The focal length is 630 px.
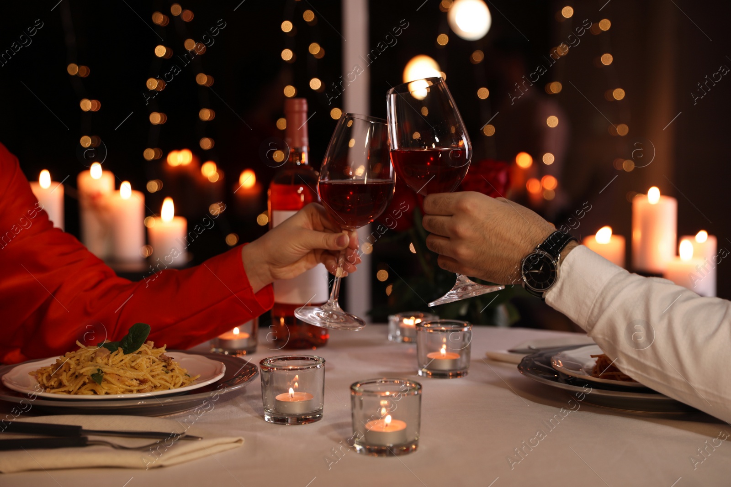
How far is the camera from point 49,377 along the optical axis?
0.84m

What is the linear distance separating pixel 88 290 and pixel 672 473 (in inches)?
39.3

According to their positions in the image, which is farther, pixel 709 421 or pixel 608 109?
pixel 608 109

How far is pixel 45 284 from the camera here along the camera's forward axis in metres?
1.16

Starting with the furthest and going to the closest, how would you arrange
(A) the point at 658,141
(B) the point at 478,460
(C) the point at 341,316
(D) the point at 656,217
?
(A) the point at 658,141, (D) the point at 656,217, (C) the point at 341,316, (B) the point at 478,460

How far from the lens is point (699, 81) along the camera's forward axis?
329cm

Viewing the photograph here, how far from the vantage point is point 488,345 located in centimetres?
130

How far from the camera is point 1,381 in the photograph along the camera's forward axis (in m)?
0.85

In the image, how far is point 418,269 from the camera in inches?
130

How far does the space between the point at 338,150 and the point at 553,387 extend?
0.50 m

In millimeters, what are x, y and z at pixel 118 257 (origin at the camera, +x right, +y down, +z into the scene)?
(-961, 53, 2457)

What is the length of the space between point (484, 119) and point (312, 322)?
291 cm

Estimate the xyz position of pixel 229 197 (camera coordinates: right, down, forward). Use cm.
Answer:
(-69, -23, 321)

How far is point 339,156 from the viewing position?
97cm

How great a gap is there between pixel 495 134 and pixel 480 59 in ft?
1.47

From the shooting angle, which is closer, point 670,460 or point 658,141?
point 670,460

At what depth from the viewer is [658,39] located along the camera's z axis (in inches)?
140

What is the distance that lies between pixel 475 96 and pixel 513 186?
22.4 inches

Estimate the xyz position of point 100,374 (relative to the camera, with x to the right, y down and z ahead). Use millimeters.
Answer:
(-333, 166, 794)

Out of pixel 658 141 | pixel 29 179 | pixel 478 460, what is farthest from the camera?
pixel 658 141

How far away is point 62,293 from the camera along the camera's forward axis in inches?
45.4

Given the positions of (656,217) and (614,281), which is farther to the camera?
(656,217)

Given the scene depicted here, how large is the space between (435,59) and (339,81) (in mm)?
753
